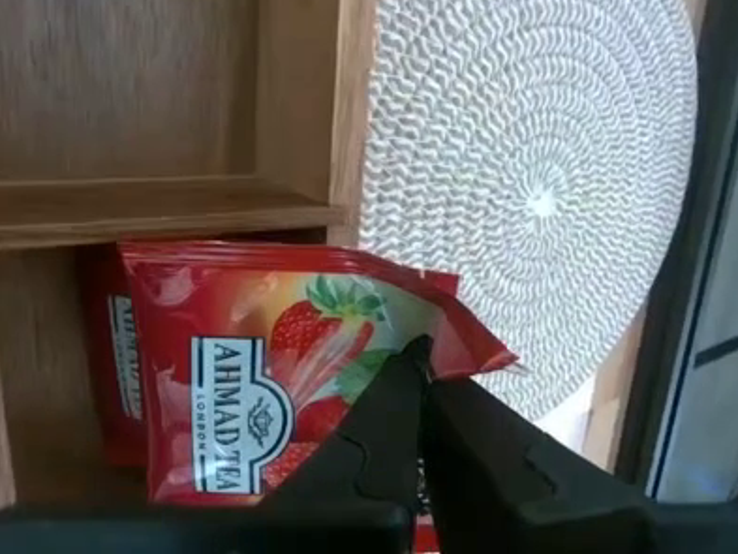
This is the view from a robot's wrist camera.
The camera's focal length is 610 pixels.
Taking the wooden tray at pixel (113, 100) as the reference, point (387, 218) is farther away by 5.2 centimetres.
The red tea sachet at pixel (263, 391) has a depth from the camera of 10.5 centimetres.
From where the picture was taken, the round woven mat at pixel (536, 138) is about 21.5 centimetres away.
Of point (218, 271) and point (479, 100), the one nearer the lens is point (218, 271).
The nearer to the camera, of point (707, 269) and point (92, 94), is point (92, 94).
